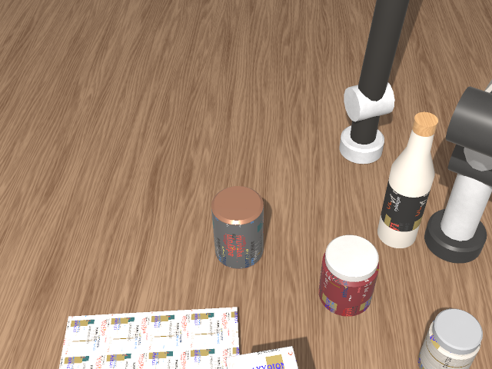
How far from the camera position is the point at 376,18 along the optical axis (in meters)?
0.843

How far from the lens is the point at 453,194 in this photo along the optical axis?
829 mm

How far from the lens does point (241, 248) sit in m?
0.842

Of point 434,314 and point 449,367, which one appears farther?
point 434,314

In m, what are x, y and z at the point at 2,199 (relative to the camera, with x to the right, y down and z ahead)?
(-0.411, 0.025, 0.991)

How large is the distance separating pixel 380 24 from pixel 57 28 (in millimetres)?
840

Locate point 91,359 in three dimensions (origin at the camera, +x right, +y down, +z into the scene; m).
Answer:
(-0.200, 0.227, 0.761)

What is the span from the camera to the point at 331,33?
52.64 inches

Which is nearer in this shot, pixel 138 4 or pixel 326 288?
pixel 326 288

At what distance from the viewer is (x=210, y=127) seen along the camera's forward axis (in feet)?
3.647

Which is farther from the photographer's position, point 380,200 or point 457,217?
point 380,200

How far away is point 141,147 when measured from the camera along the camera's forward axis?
3.528ft

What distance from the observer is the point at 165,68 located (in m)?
1.253

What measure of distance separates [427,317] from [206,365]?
31.5 centimetres

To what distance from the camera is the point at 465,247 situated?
0.859 meters

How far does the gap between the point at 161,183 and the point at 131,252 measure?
0.500ft

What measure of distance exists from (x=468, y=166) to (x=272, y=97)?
49.8cm
